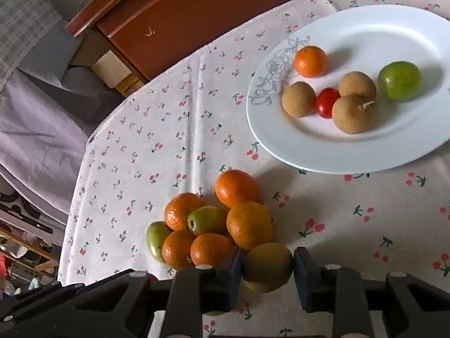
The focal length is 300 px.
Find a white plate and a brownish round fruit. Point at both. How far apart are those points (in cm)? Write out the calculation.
White plate: at (411, 28), depth ≈ 23.1 cm
Brownish round fruit: at (267, 267), depth ≈ 13.6 cm
Difference in the image plane ≈ 22.7 cm
Depth difference = 23.1 - 13.6 = 9.5 cm
Total distance = sqrt(difference in the image plane^2 + depth difference^2) = sqrt(22.7^2 + 9.5^2) = 24.6 cm
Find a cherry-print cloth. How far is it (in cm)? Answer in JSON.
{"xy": [411, 218], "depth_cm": 16.4}
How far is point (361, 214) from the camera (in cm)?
18.2
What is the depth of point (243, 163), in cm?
25.4
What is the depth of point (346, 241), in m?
0.178
